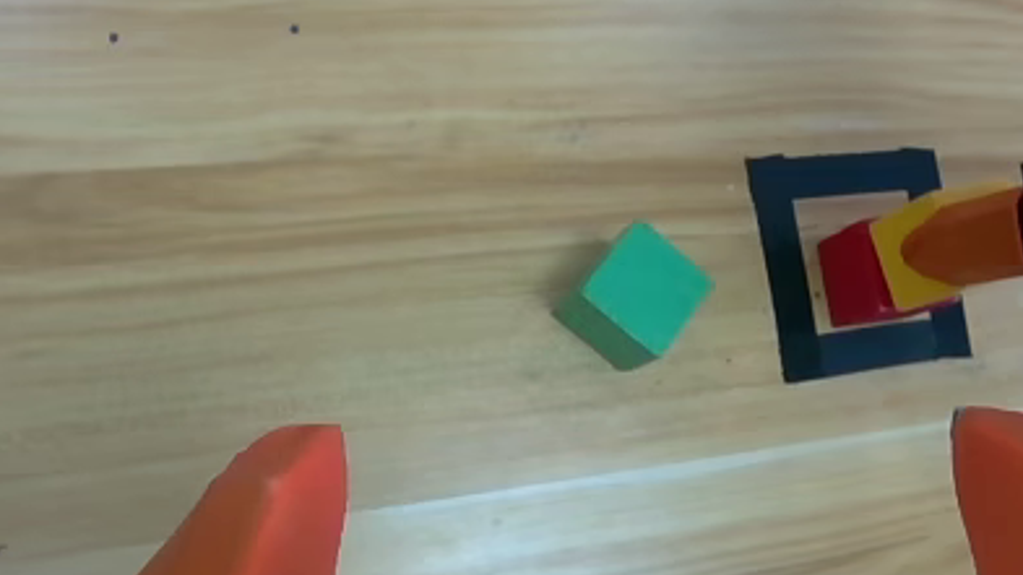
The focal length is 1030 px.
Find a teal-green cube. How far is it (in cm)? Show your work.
Position in the image: (639, 297)
Endpoints: (594, 348), (681, 251)
Span in pixels = sqrt((681 - 594)**2 + (348 - 251)**2) = 130 px
Real span ~ 5.2 cm
Distance from the camera = focal length * real span / span in pixels = 1030 * 5.2 / 130 = 41.2 cm
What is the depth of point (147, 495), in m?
0.368
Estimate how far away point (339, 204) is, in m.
0.402
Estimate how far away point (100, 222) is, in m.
0.375
